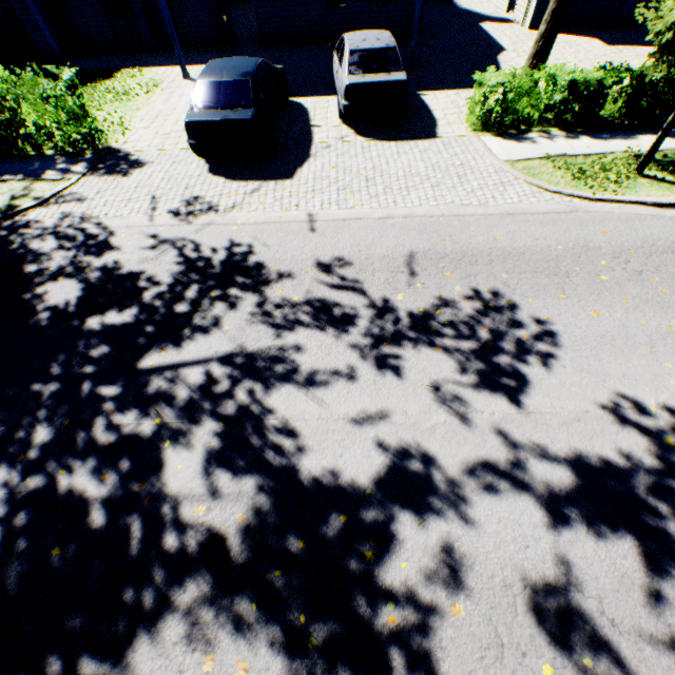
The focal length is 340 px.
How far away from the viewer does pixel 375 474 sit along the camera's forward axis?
404cm

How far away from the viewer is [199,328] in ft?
17.9

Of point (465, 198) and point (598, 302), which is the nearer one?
point (598, 302)

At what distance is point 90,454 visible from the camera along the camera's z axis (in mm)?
4305

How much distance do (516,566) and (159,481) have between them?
4.07m

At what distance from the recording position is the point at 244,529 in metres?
3.74

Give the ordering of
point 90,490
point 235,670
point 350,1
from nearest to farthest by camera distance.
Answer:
1. point 235,670
2. point 90,490
3. point 350,1

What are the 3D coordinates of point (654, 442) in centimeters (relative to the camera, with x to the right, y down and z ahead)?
(388, 128, 413)

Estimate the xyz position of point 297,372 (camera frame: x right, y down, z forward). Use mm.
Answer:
(-575, 514, 4906)

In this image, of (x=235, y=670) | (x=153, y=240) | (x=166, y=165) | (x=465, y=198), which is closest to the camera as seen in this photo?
(x=235, y=670)

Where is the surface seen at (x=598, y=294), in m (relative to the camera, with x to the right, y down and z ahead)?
(4.31, -0.71, 5.58)

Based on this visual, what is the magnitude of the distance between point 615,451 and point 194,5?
20.6m

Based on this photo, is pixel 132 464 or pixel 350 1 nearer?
pixel 132 464

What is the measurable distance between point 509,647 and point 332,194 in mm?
7726

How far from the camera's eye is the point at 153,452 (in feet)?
14.1

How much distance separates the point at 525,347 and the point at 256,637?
15.8 ft

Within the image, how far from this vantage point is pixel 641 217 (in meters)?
6.74

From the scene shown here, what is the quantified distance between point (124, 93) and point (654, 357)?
16603 millimetres

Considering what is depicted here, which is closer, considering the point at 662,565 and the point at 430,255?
the point at 662,565

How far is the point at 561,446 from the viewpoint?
4141 millimetres

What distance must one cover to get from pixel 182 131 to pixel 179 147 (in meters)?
1.03

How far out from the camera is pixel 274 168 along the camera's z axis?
8.38m

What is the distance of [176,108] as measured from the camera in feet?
36.4
